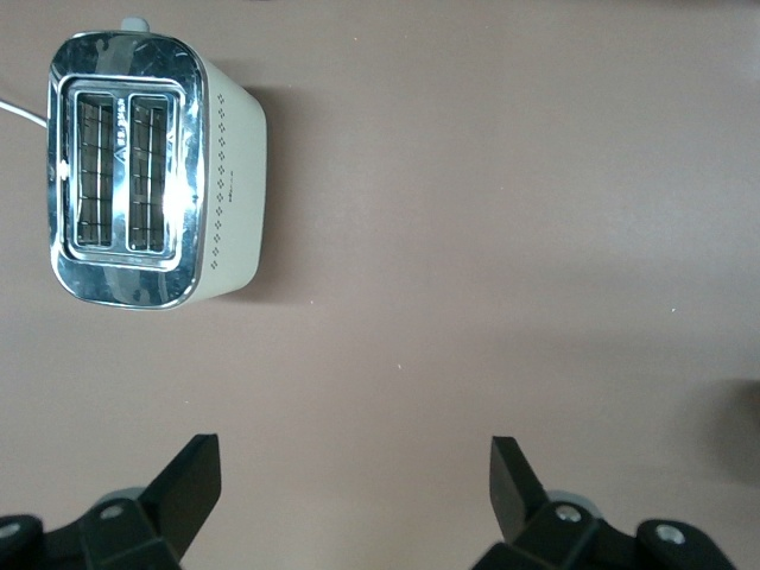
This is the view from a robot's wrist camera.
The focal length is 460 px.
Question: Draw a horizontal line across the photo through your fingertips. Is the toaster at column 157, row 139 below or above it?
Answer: Above.

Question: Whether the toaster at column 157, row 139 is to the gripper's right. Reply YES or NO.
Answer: NO.

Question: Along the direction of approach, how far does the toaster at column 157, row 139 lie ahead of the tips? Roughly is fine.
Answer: 30 cm.

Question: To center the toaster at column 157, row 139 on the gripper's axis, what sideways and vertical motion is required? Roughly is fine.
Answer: Left: 21 cm, then up: 18 cm.

